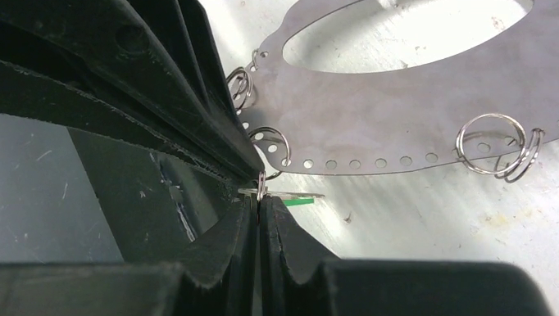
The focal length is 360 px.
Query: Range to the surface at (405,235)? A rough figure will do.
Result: About 19 centimetres.
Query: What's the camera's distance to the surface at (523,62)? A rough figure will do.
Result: Approximately 15 centimetres.
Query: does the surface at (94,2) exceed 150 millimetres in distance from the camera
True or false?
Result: false
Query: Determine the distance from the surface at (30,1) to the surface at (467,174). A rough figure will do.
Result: It comes to 19 centimetres.
